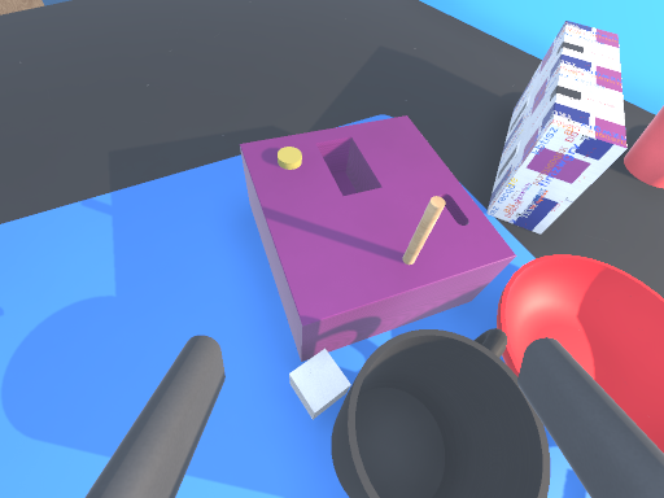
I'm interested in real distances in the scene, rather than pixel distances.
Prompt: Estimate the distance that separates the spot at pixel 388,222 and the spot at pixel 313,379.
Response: 113 mm

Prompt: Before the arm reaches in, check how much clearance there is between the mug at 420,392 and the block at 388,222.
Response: 30 mm

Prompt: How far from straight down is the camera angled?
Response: 34°

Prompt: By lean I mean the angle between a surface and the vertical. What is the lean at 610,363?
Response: 89°

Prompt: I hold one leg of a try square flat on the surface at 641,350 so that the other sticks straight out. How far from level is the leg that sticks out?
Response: 52°

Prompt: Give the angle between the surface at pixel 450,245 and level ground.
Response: 0°

